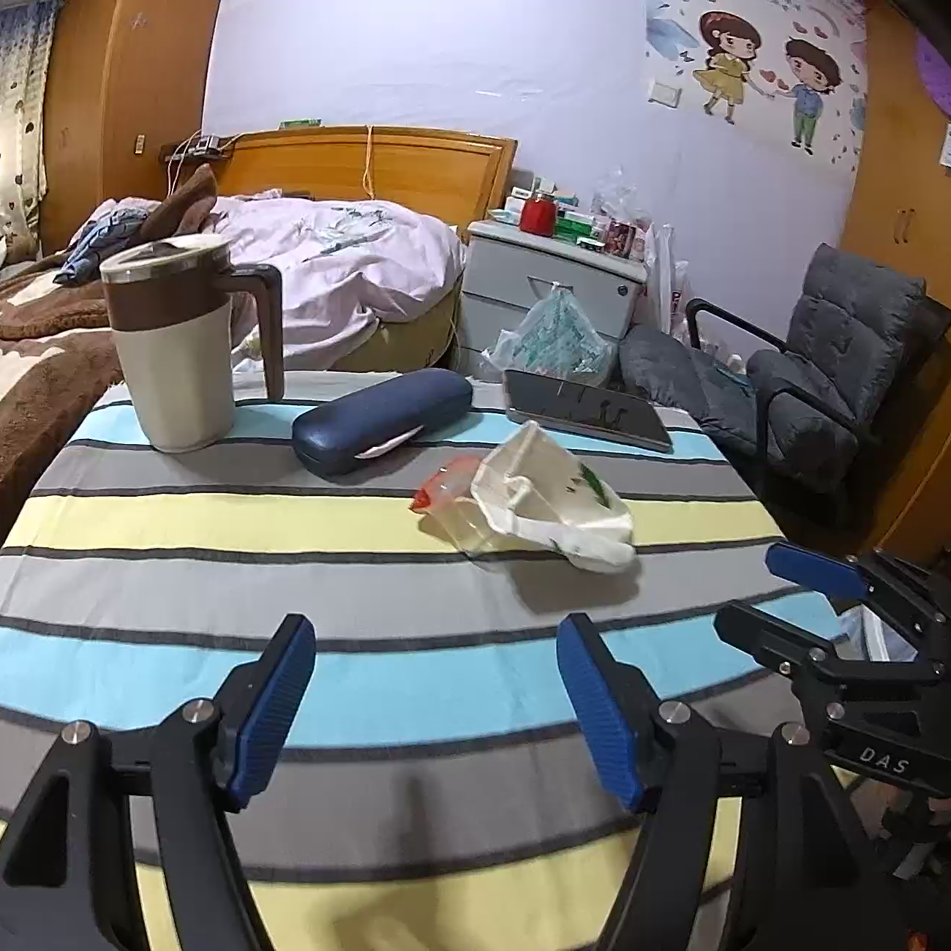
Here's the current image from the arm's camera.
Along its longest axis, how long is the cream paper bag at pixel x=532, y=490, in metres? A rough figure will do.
0.09 metres

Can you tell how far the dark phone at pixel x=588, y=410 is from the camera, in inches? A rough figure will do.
15 inches

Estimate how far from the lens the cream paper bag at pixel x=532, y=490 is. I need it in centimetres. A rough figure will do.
22 centimetres

